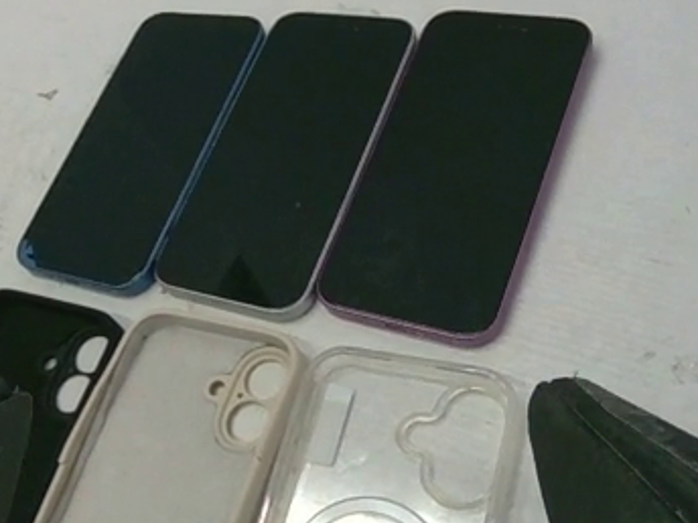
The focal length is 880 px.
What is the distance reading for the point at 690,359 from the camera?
0.959 ft

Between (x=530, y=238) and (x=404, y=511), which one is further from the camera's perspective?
(x=530, y=238)

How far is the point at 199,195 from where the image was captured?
0.368 m

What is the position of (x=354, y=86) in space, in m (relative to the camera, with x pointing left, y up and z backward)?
(-0.002, 0.074, -0.377)

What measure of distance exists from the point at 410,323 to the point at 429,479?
56 millimetres

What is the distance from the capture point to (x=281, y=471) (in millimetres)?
303

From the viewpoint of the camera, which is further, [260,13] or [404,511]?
[260,13]

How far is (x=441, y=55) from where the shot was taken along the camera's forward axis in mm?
373

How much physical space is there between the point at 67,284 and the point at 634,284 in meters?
0.228

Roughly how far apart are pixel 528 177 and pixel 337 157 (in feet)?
0.253

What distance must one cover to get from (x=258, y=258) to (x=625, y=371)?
141 mm

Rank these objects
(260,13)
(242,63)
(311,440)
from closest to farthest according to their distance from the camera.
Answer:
1. (311,440)
2. (242,63)
3. (260,13)

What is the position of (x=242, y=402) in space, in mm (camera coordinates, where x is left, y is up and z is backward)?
(39, -52, -320)

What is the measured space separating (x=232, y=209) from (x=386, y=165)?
0.214 ft

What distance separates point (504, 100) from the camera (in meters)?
0.353

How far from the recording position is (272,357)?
32.7cm

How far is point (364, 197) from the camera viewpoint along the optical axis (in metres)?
0.347

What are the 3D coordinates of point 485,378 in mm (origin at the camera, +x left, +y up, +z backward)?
(-46, -40, -303)

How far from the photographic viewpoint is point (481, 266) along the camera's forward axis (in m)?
0.319

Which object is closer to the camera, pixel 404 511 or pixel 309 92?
pixel 404 511

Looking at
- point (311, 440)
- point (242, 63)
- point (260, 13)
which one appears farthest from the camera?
point (260, 13)

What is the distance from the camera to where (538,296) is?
316mm

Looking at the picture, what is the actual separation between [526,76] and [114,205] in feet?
0.590
